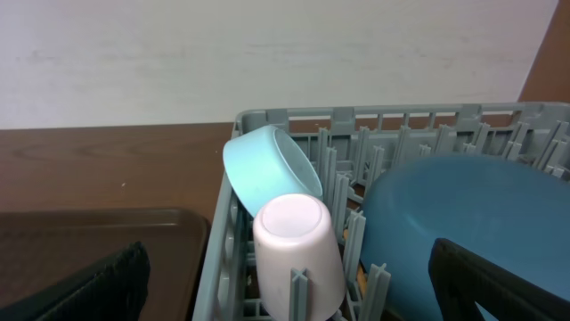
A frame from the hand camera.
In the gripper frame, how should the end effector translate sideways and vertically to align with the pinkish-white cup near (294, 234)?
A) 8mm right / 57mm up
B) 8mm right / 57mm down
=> B) 8mm right / 57mm down
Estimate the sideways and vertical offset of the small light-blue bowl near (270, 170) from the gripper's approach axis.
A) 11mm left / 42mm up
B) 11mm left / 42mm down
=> B) 11mm left / 42mm down
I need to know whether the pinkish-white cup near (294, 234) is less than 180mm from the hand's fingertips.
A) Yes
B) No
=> A) Yes
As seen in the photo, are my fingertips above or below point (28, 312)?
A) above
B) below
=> A) above
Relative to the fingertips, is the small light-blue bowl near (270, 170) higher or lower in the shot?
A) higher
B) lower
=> A) higher
